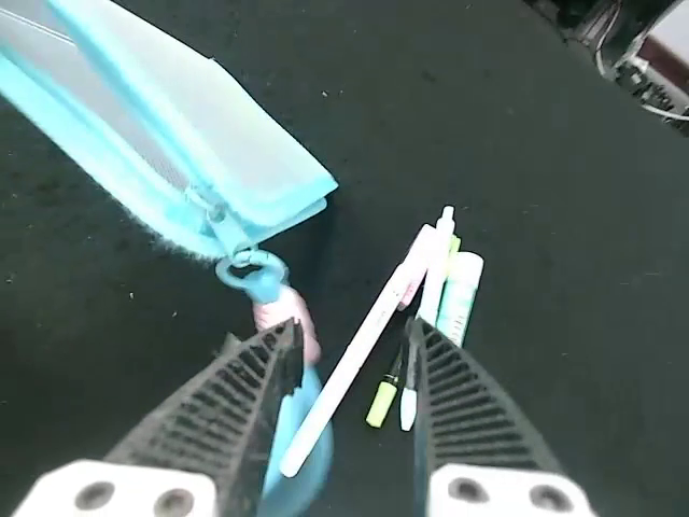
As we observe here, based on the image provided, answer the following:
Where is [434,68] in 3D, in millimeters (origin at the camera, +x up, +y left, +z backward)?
(149, -77, -393)

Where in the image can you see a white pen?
(360,357)

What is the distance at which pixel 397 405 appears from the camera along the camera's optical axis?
30.1 centimetres

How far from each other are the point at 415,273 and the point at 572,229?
14.0cm

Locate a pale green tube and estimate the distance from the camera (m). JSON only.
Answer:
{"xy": [462, 294], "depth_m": 0.328}

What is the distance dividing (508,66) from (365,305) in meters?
0.245

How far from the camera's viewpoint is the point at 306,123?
0.352m

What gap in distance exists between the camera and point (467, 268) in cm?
33.5

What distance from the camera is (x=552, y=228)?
14.45 inches

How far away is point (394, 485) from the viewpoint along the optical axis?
11.31 inches

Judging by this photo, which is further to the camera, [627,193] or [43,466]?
[627,193]

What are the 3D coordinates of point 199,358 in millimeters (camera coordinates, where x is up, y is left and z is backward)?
(-61, 81, -287)

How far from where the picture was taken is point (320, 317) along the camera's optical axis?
31.0 cm

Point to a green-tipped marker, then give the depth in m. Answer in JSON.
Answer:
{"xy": [383, 405], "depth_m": 0.297}

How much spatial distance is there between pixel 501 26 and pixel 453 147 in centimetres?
13.6

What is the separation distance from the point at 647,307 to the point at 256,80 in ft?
1.087

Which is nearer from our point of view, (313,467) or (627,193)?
(313,467)

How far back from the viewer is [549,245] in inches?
14.25

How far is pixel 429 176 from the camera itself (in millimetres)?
360
